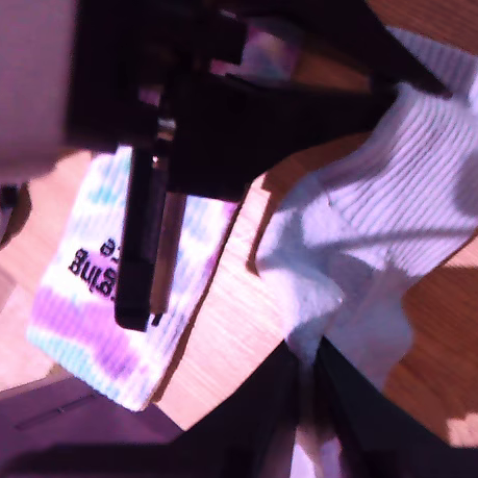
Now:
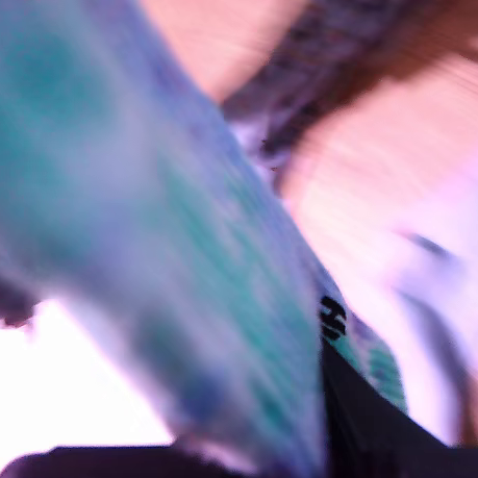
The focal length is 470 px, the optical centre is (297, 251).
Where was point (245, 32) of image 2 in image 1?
out of view
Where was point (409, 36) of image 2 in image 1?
out of view
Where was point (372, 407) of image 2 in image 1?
on the gripper
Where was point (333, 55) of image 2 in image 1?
out of view
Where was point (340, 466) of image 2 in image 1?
on the gripper
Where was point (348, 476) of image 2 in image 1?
on the gripper
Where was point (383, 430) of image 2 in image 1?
on the gripper
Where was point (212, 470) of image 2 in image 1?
on the gripper
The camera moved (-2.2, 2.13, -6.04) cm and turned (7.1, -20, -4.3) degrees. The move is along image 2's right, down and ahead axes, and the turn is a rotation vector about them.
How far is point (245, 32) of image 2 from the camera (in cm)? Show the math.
Same point in image 1: out of view, so can't triangulate
Estimated depth: about 36.6 cm
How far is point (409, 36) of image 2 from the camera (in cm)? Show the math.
Same point in image 1: out of view, so can't triangulate
Estimated depth: about 29.2 cm
